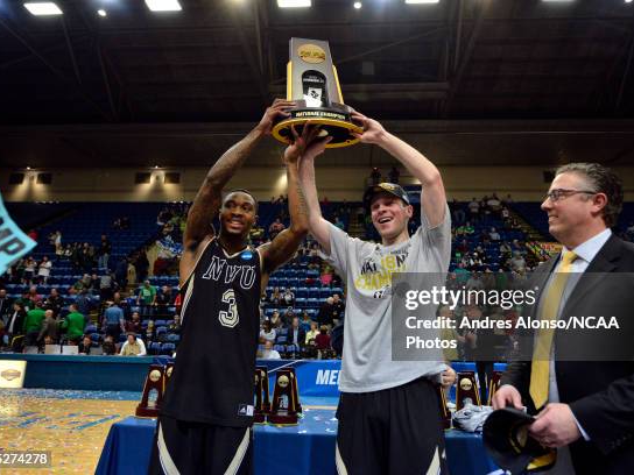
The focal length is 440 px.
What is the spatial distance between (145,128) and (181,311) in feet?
50.7

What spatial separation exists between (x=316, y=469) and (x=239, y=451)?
865mm

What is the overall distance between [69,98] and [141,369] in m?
12.2

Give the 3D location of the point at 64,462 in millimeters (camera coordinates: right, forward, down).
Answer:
(-2247, 4003, 2011)

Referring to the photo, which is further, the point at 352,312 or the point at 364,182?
the point at 364,182

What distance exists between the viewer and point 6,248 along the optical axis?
992mm

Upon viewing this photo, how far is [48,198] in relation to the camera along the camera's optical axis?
21060mm

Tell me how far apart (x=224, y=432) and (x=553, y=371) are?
4.41ft

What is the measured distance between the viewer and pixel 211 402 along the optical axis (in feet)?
6.50

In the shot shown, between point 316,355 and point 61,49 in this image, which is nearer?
point 316,355

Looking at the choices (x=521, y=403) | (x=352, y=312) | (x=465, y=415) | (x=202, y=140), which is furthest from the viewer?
(x=202, y=140)

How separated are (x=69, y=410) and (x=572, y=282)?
707cm

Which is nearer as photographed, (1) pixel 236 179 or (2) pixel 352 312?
(2) pixel 352 312

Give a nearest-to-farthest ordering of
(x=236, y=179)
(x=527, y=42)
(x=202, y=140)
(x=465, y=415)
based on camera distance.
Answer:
1. (x=465, y=415)
2. (x=527, y=42)
3. (x=202, y=140)
4. (x=236, y=179)

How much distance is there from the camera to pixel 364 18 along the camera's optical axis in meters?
12.4

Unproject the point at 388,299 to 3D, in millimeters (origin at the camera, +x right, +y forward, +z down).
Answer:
(331, 2032, 287)

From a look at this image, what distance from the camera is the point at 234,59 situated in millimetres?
13611

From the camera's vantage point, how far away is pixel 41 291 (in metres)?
14.0

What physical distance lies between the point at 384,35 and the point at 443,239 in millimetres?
12607

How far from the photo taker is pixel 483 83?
14.1 metres

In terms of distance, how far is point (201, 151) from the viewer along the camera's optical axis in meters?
18.2

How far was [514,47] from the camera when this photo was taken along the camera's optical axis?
1261 cm

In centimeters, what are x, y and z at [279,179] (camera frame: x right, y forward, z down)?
(-169, 1986, -258)
